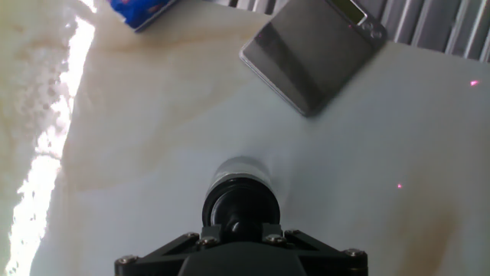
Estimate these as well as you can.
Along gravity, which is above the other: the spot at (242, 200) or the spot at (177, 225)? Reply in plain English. The spot at (242, 200) is higher.
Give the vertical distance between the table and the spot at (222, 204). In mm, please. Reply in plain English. It's 148 millimeters up.
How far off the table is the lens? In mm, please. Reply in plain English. It's 388 millimeters up.
